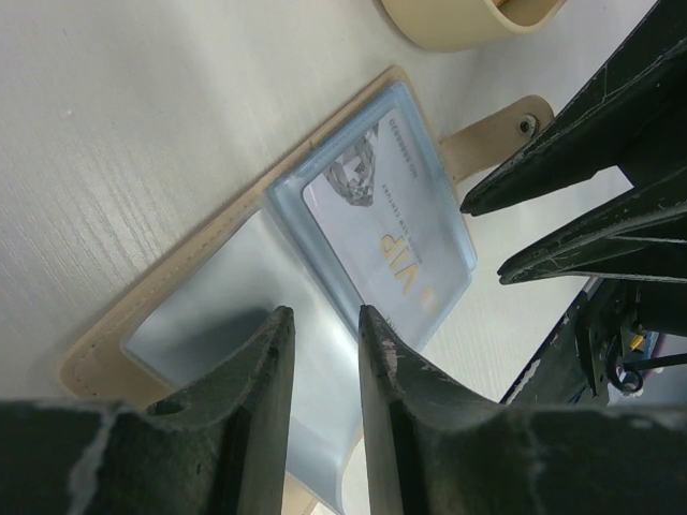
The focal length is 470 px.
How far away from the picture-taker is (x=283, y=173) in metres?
0.152

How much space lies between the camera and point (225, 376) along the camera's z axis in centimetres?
8.9

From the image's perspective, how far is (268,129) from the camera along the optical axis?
149 mm

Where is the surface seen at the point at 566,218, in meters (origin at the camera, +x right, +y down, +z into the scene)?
(0.145, -0.026, 0.305)

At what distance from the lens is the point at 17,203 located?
105 millimetres

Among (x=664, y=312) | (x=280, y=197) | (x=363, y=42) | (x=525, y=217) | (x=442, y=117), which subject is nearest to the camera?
(x=280, y=197)

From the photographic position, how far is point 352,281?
0.547ft

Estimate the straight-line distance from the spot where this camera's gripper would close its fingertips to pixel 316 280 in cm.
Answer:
1.5

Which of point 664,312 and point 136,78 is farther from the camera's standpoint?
point 664,312

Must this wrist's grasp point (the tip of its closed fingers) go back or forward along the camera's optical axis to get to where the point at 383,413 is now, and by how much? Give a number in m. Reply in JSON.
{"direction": "back", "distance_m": 0.070}

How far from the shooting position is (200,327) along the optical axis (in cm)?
13.3

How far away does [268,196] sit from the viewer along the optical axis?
14.7 centimetres

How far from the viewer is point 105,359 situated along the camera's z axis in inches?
4.73

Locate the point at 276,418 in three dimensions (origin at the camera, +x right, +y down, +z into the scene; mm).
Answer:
(-14, 34, 96)

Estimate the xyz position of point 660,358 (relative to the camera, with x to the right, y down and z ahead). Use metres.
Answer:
(0.268, 0.086, 0.396)

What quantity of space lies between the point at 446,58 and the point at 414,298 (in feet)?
0.354

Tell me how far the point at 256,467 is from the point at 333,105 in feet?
0.422

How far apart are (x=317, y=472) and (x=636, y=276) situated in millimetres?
140

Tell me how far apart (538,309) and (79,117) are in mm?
266

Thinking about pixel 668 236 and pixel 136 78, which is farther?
pixel 668 236

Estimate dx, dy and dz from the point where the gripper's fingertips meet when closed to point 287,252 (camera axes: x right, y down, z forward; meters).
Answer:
(-0.013, -0.021, 0.002)

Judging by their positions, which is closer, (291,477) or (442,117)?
(291,477)

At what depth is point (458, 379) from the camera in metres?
0.238

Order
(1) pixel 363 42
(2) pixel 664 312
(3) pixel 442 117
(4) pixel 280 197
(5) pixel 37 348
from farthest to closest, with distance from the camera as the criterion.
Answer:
(2) pixel 664 312, (3) pixel 442 117, (1) pixel 363 42, (4) pixel 280 197, (5) pixel 37 348

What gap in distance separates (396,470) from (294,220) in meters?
0.099

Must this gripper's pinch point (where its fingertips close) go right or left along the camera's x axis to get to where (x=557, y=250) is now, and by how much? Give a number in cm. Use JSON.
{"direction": "right", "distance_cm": 7.7}
